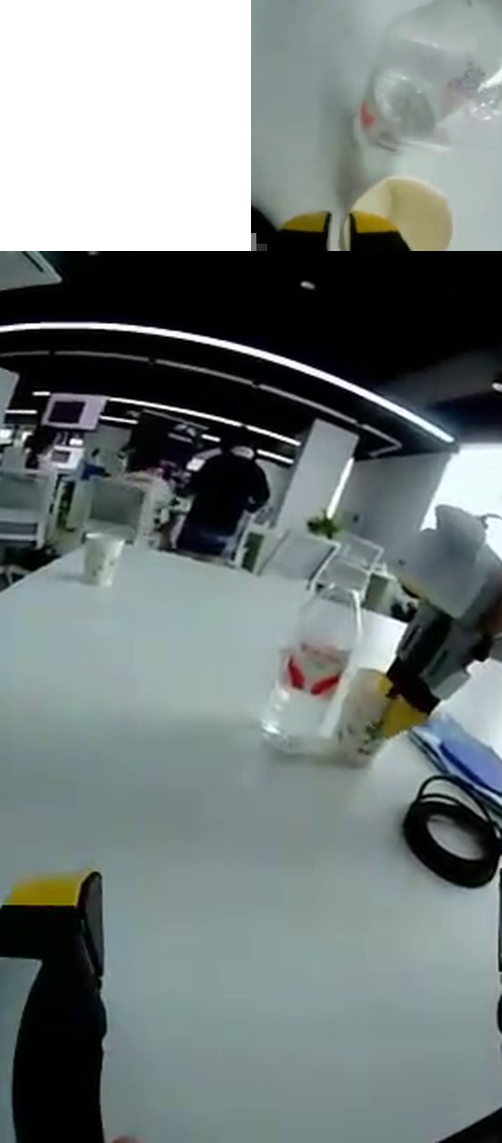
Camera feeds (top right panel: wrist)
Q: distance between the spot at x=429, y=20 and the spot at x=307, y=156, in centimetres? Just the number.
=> 23
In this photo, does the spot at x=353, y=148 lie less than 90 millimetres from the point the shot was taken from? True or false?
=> false
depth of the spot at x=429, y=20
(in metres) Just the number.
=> 0.23
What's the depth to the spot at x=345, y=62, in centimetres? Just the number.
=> 19
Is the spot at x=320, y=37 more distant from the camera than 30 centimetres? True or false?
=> false
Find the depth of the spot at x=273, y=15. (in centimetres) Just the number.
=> 18
